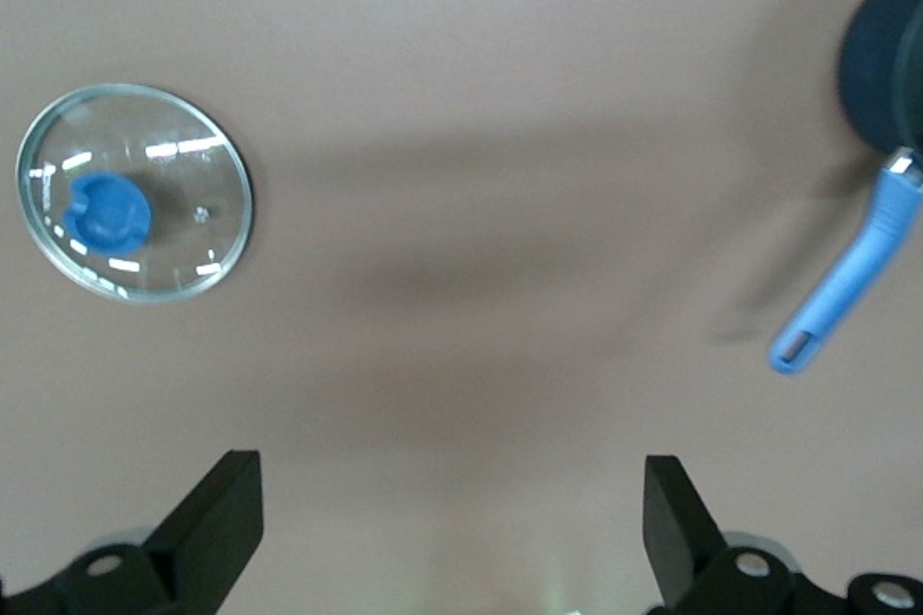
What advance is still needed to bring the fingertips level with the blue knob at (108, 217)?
Looks like 29.2 cm.
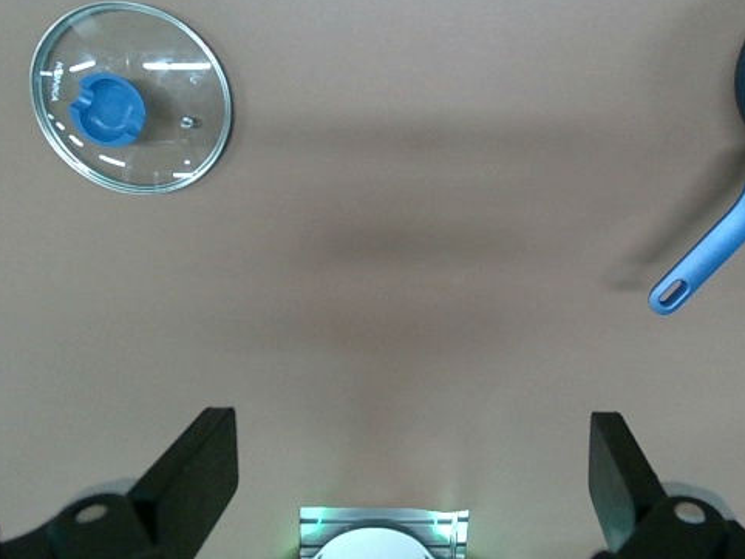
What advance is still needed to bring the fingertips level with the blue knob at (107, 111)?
Looks like 33.5 cm.
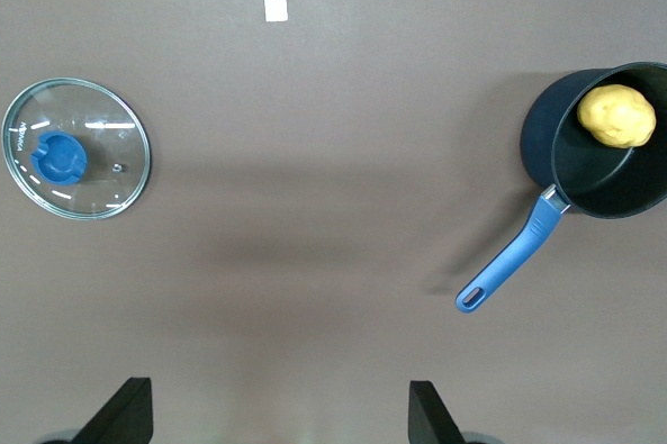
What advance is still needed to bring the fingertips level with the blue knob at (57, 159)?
Looks like 32.8 cm.
